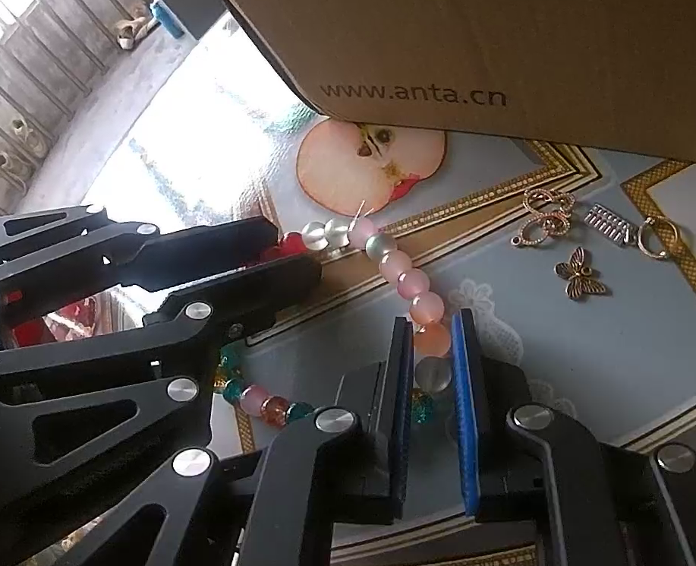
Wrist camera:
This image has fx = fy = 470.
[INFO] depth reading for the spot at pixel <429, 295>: 13 cm.
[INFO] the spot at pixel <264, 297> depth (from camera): 14 cm.
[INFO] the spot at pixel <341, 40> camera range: 13 cm.
